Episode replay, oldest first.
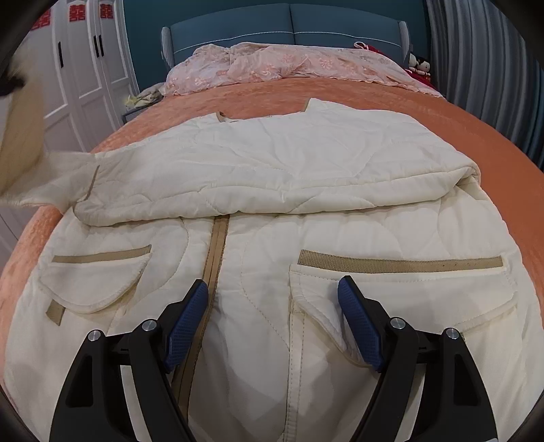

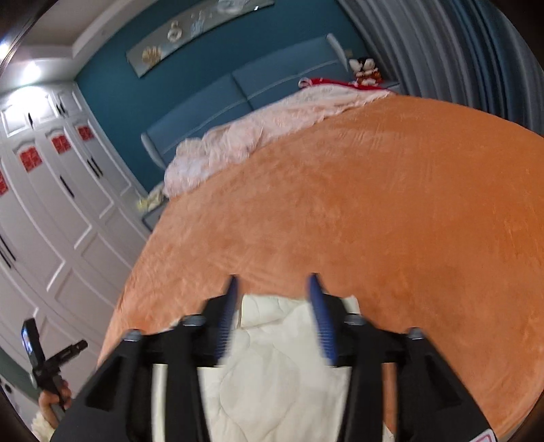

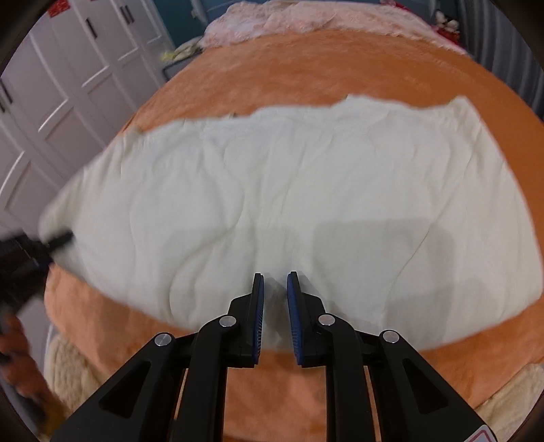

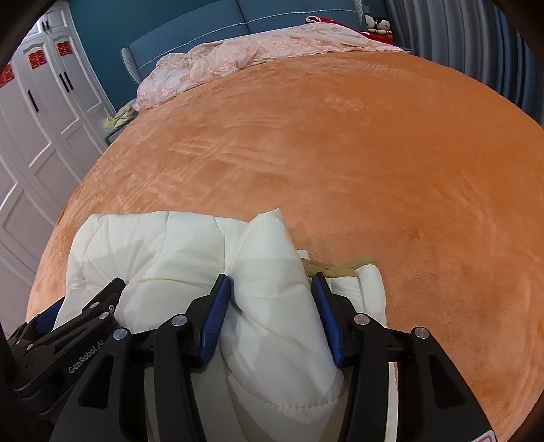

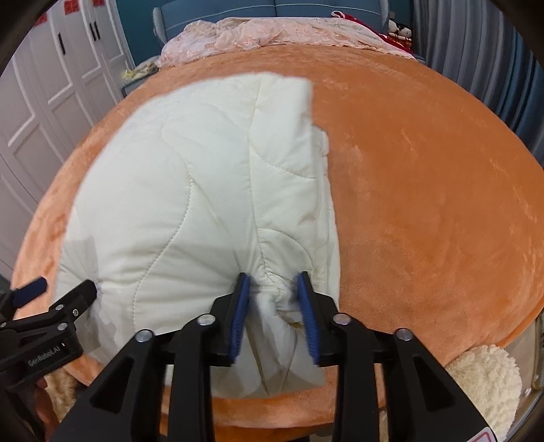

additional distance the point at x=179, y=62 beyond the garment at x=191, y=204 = 31.7 inches
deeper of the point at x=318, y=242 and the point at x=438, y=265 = the point at x=438, y=265
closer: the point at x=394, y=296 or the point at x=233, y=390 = the point at x=233, y=390
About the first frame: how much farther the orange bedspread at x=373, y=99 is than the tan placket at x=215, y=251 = 14.6 inches
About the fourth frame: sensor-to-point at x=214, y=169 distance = 10.5 inches
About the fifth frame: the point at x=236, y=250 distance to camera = 4.5 inches
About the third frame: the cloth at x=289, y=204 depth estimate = 6.9 inches
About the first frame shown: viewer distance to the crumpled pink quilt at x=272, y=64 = 33.7 inches
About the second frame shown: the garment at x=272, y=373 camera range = 8.8 inches
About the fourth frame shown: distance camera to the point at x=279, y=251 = 4.3 inches
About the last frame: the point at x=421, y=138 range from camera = 10.3 inches
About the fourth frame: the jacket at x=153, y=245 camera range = 5.1 inches
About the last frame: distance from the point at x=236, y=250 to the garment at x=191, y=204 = 1.4 inches
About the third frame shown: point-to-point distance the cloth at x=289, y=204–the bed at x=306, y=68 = 17.8 inches
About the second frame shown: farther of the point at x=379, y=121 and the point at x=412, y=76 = the point at x=412, y=76
